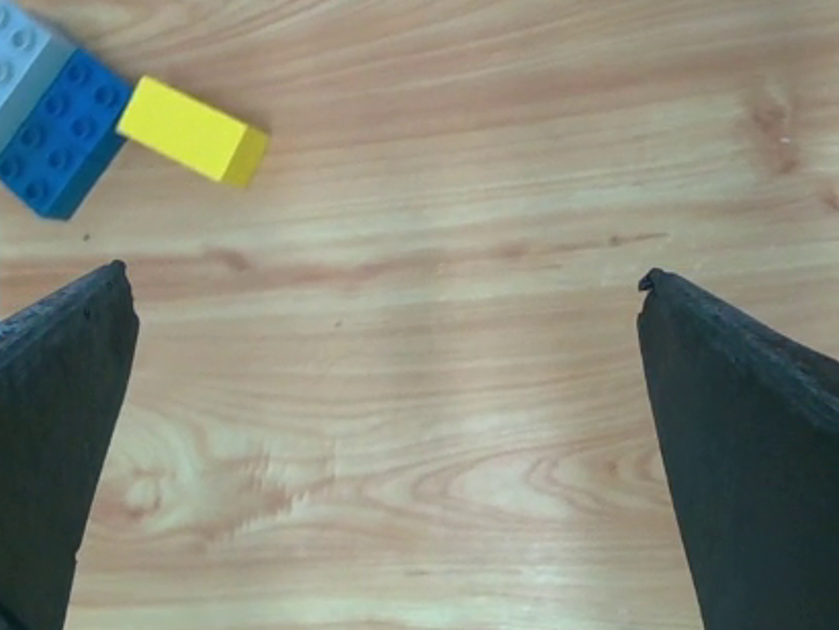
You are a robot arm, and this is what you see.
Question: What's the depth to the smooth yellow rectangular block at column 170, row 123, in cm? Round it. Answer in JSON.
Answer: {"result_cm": 34}

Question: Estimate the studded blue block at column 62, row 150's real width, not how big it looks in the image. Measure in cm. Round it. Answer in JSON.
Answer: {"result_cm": 4}

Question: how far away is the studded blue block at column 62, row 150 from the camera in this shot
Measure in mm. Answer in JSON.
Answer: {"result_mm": 356}

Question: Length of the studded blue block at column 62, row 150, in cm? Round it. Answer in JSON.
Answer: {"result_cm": 6}

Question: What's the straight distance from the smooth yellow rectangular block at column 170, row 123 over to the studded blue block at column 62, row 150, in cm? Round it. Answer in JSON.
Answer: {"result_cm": 5}

